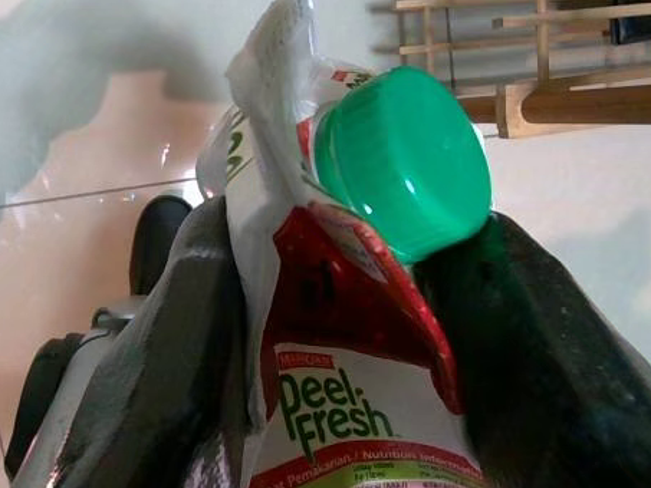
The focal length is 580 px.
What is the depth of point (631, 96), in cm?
34.0
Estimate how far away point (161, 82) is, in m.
0.619
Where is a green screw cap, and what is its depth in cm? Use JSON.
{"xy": [400, 161], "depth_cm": 7.1}
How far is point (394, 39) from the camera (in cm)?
64.5
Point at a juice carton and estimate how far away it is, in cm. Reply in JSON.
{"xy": [331, 422], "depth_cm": 8.8}
